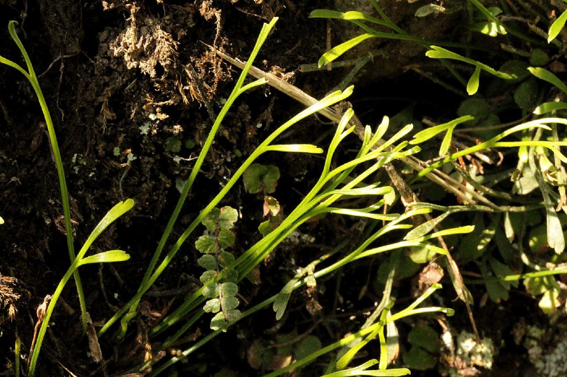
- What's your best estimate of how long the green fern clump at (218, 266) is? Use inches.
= 1.3
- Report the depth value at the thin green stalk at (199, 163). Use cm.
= 21.8
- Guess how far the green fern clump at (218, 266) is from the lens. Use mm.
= 231
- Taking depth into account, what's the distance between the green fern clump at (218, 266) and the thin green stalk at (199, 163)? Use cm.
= 3.2
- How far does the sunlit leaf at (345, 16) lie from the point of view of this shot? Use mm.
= 231
